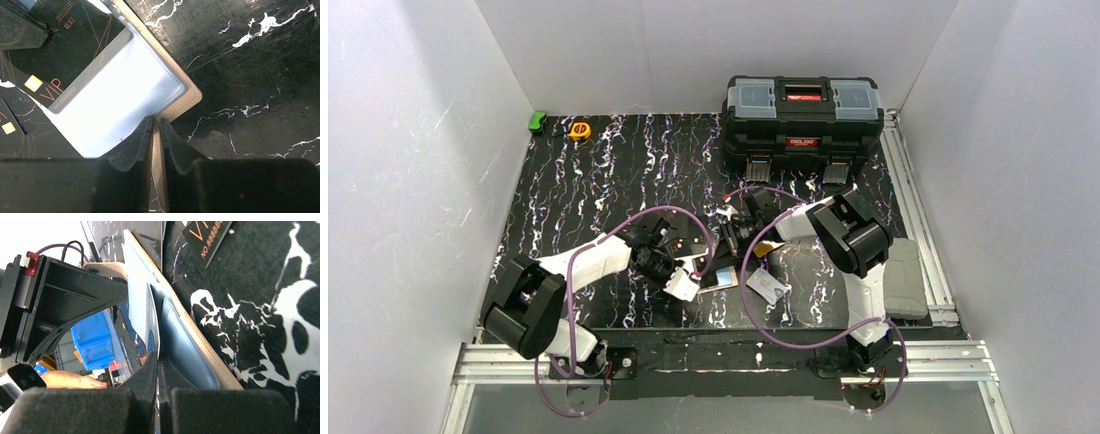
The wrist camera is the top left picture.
Is the target, the black vip card @ (59, 50), left or right of where the fingers are?
Options: left | right
Answer: left
How much farther forward along the gripper's axis is the black vip card @ (59, 50) than the fingertips?
Options: 0.069 m | 0.034 m
Answer: 0.034 m
